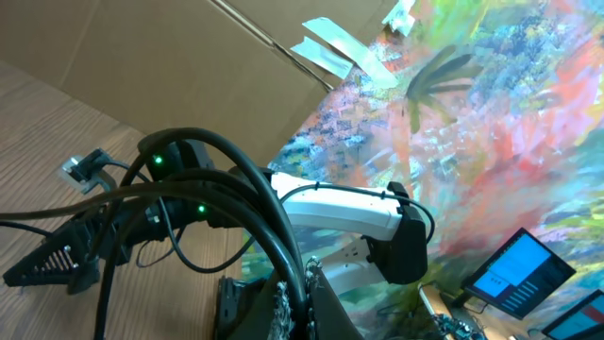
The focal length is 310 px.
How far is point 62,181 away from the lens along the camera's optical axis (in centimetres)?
61.9

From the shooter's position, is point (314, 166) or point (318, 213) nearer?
point (318, 213)

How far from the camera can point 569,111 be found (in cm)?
109.6

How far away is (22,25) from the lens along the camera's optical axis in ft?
2.34

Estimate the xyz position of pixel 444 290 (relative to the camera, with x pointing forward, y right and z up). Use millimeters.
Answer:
(1609, 749, -633)

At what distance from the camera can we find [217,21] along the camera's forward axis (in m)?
0.76

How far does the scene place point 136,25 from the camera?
74.1cm

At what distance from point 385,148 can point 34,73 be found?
103.2 centimetres

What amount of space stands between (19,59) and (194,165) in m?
0.74

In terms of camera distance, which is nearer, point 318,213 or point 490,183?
point 318,213

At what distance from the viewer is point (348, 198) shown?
1.373ft

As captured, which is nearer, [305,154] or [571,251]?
[305,154]

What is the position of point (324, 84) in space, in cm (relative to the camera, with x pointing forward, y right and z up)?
(89.6, 6.2, 25.1)

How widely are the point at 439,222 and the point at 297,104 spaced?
842 mm

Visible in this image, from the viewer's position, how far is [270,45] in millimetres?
814

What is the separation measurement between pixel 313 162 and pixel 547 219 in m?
1.19

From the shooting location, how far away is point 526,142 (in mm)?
1153

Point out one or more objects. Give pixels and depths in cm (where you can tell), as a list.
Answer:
- cardboard panel [142,57]: 78.3 cm
- painted backdrop [491,142]: 113.0 cm
- black strands [255,189]
